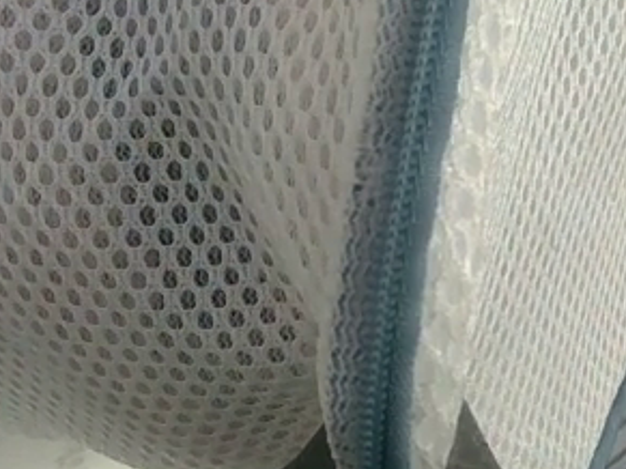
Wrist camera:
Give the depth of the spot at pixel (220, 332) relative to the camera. 14.9 centimeters
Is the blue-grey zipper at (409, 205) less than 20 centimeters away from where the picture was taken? yes
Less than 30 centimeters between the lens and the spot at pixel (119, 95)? yes
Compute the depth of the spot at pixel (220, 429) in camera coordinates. 15.7 centimeters
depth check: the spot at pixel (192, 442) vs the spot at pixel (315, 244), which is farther the spot at pixel (192, 442)
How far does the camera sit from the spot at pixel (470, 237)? 10.2 centimeters
